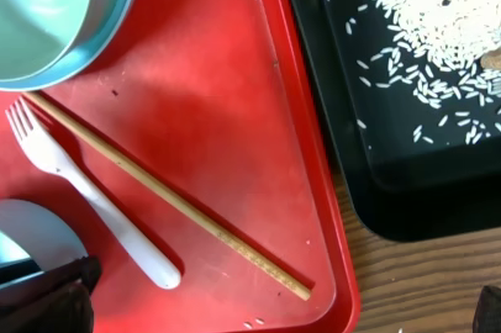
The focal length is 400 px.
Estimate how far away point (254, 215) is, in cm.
24.8
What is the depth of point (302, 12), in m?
0.183
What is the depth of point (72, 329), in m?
0.086
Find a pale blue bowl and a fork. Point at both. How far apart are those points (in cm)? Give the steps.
Pale blue bowl: at (86, 49), depth ≈ 20.5 cm
Fork: at (43, 151), depth ≈ 24.8 cm
Offset across the image ≈ 7.0 cm
Depth offset = 24.8 − 20.5 = 4.3 cm
Distance = √(offset across the image² + depth offset²) = √(7.0² + 4.3²) = 8.2 cm
